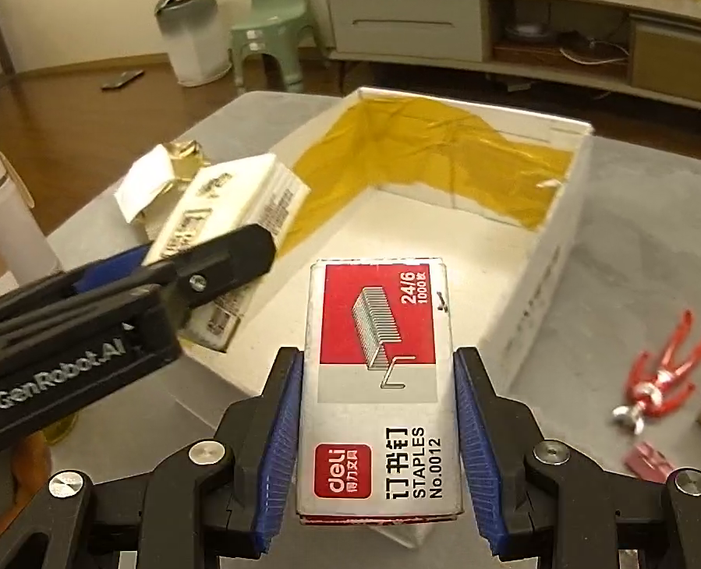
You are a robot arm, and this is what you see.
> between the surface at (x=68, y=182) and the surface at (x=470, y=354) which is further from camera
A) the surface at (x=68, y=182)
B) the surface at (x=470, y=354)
A
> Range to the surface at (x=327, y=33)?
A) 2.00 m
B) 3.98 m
A
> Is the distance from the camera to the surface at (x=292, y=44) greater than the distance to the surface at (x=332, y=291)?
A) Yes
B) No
A
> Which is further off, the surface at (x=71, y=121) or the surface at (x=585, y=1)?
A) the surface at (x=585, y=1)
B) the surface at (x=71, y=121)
B
